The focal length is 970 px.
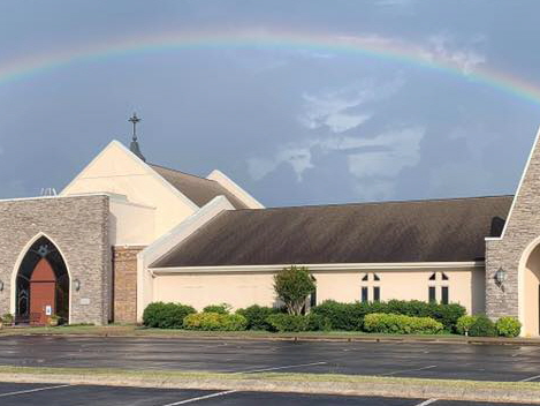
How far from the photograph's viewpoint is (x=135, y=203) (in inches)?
2079

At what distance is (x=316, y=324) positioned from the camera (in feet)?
137

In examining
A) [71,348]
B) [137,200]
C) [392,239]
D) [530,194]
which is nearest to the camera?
[71,348]

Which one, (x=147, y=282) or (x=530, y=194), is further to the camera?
(x=147, y=282)

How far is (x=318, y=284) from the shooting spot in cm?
4398

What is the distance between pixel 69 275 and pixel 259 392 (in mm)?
34014

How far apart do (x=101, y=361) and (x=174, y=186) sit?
3042 centimetres

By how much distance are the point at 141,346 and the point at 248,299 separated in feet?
46.2

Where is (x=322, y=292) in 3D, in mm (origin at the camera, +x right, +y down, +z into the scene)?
(2408, 4054, 43969)

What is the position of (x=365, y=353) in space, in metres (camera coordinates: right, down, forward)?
(2.80, 4.41, 28.35)

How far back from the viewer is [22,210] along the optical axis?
167 feet

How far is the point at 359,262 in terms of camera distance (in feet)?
140

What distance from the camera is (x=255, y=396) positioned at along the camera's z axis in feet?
53.0

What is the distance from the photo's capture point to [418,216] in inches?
1839

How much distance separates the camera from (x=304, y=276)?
41599 millimetres

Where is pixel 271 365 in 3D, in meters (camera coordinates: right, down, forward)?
(0.03, 3.86, 23.14)

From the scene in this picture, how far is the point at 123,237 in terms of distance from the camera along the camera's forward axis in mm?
50446

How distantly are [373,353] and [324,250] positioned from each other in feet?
55.3

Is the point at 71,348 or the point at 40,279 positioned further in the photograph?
the point at 40,279

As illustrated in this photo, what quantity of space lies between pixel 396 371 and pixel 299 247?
25.2 m

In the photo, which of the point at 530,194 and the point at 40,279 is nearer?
the point at 530,194

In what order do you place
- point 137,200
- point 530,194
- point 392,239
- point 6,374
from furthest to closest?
point 137,200 > point 392,239 > point 530,194 > point 6,374

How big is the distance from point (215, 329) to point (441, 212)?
12.3 metres
